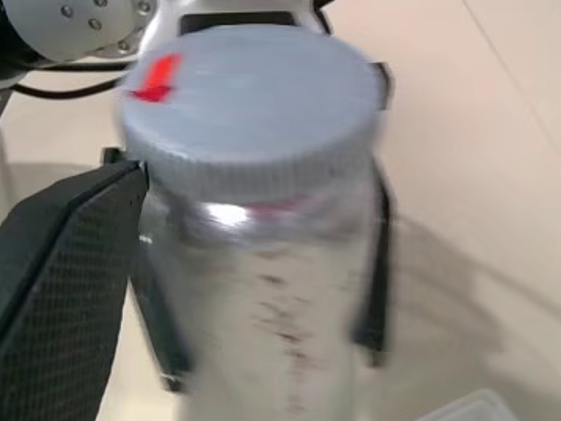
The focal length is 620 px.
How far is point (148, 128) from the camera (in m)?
0.103
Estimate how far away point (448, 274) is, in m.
0.351
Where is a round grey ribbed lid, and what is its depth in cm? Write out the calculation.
Location: (239, 113)
Edge pixels: (123, 123), (380, 104)
Size in pixels = sqrt((380 - 123)^2 + (123 - 104)^2) = 258 px
Actual size: about 4.5 cm
Distance = focal length * actual size / size in pixels = 620 * 4.5 / 258 = 10.8 cm
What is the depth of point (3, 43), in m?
0.272
